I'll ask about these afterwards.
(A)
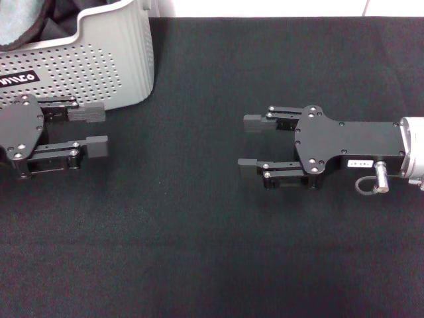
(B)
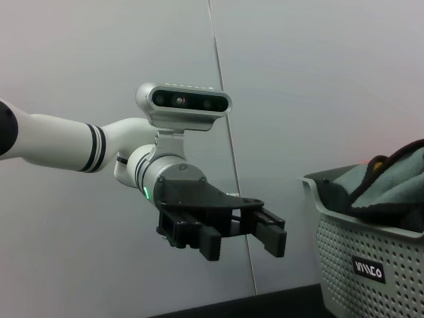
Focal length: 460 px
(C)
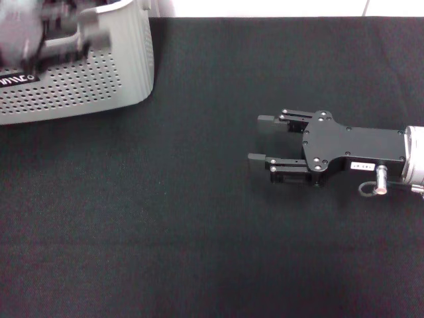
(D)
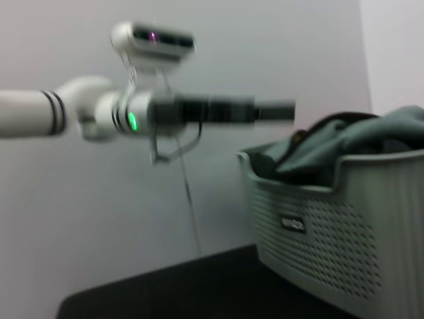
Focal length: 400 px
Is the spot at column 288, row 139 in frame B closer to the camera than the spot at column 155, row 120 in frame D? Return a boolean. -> false
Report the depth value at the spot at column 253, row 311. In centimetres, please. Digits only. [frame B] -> 66.4
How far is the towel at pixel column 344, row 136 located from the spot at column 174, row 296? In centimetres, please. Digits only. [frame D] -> 33.5
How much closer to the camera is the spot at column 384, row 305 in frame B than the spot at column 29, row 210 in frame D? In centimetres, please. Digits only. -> 20.4
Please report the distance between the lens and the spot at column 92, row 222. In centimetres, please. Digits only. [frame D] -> 69.6
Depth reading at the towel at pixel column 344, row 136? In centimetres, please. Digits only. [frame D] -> 45.9
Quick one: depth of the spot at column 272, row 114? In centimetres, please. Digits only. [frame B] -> 69.7
